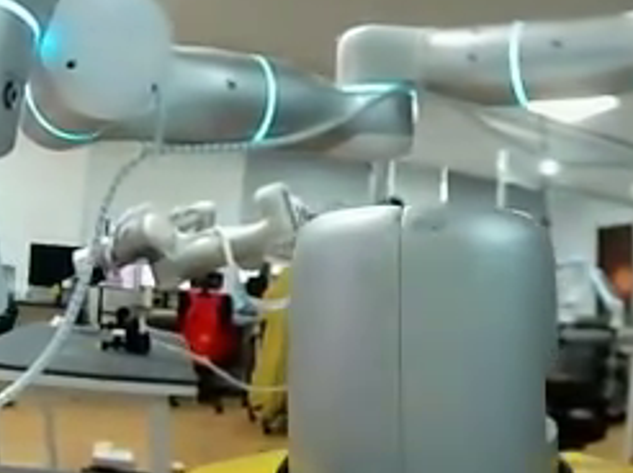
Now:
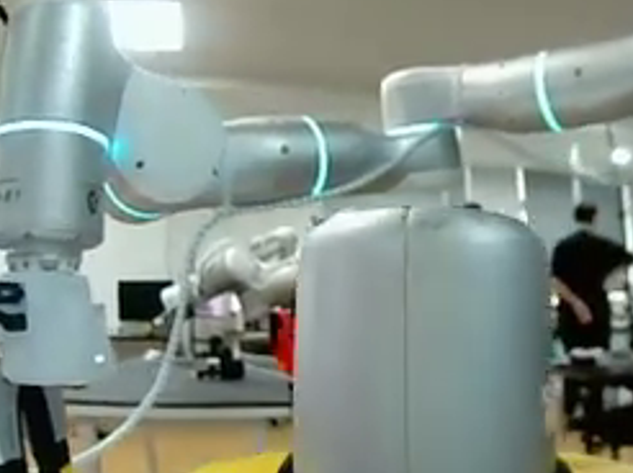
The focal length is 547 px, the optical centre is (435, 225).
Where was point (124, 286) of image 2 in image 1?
[37, 250]
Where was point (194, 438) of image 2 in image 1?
[94, 411]
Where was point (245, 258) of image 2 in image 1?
[164, 226]
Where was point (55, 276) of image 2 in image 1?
out of view
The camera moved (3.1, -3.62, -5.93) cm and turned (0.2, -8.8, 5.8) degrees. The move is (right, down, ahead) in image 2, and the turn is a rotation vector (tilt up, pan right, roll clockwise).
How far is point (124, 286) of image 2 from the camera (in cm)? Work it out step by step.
In image 1: (37, 250)
Lens distortion: too large to triangulate
Estimated depth: about 400.0 cm
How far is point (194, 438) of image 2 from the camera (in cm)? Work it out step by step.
In image 1: (94, 411)
Lens distortion: too large to triangulate
Estimated depth: about 325.8 cm
